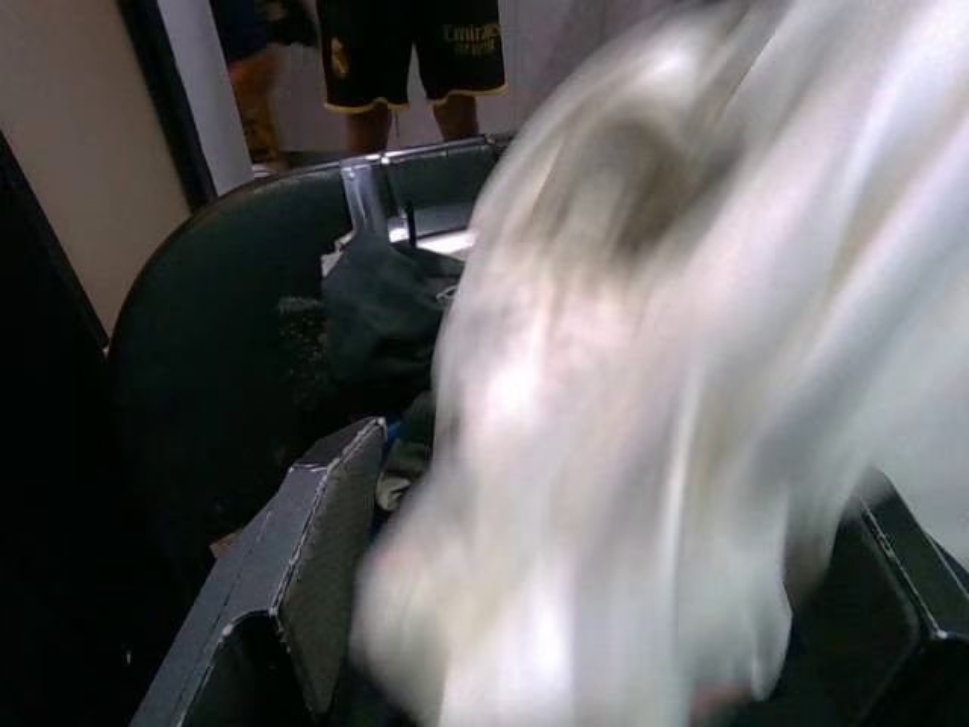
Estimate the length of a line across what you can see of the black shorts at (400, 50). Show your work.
Physical size ≈ 30.2 cm
Edge pixels: (323, 57), (500, 42)
Size in pixels = sqrt((500 - 323)^2 + (57 - 42)^2) = 178 px
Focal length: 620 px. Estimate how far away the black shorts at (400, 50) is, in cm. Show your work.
Depth = focal length * physical size / size in pixels = 620 * 30.2 / 178 = 105.2 cm
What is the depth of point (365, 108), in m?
1.045
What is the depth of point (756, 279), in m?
0.067
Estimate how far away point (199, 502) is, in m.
0.334
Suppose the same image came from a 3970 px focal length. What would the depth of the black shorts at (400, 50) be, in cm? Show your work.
Depth = focal length * physical size / size in pixels = 3970 * 30.2 / 178 = 673.6 cm
